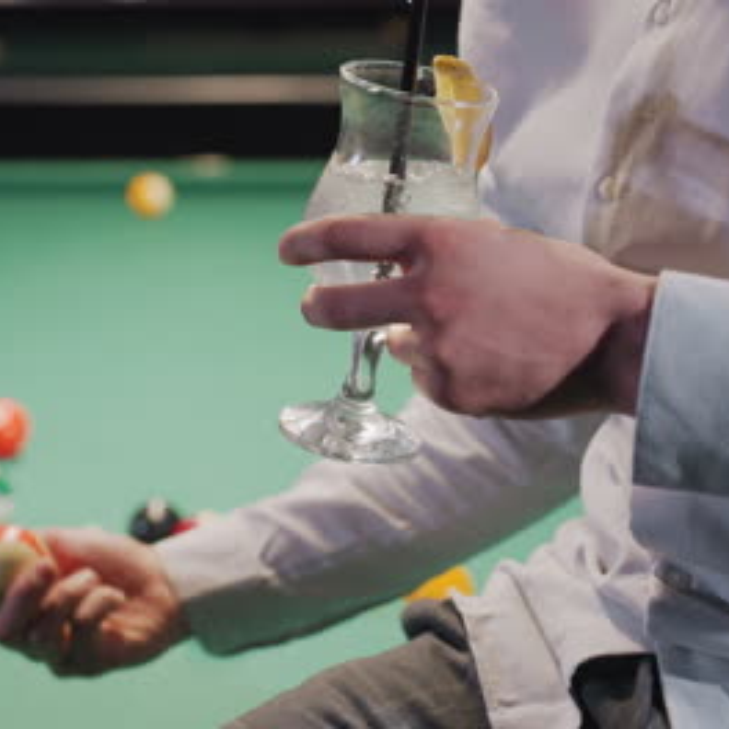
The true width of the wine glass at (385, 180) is 8.6cm.
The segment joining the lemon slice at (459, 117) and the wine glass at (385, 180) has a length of 4.9cm.
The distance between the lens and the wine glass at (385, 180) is 96.0cm.
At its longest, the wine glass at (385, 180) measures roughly 20.2cm.
